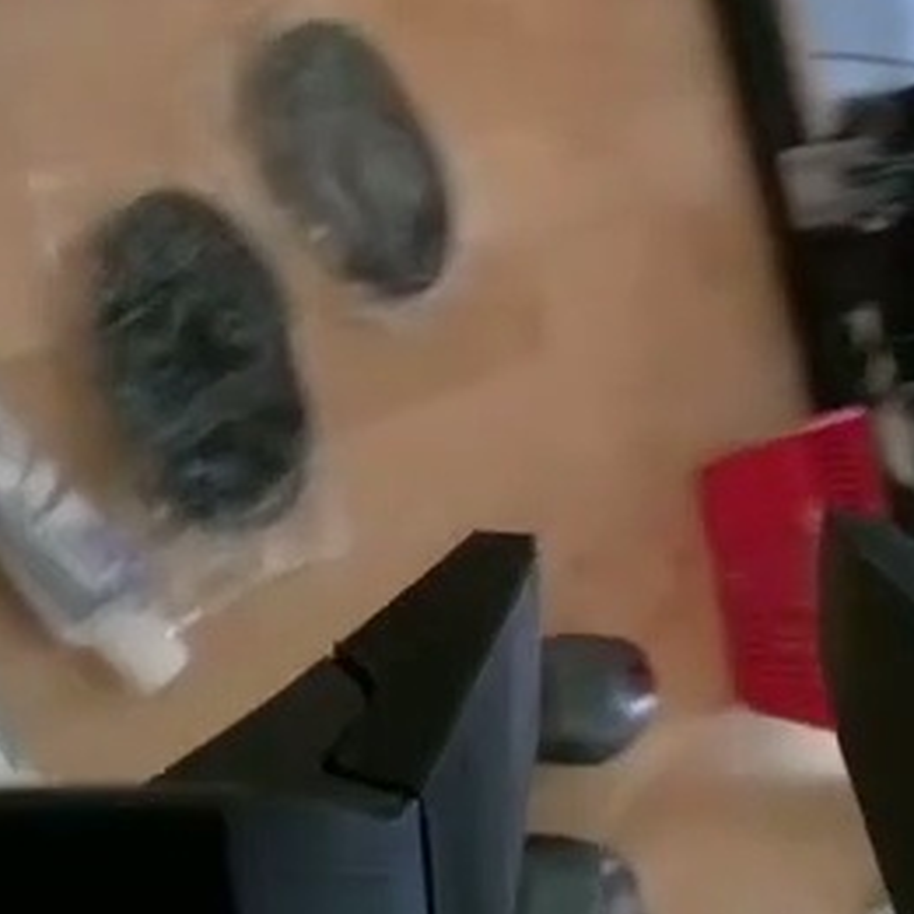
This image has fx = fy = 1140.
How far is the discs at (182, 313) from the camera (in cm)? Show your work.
Actual span ≈ 9.5 cm
Endpoints: (160, 194), (222, 528)
Span in pixels = sqrt((222 - 160)^2 + (528 - 194)^2) = 340 px
Distance = focal length * actual span / span in pixels = 1140 * 9.5 / 340 = 31.9 cm
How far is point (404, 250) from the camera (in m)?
0.403
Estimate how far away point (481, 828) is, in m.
0.076
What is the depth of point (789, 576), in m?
0.543
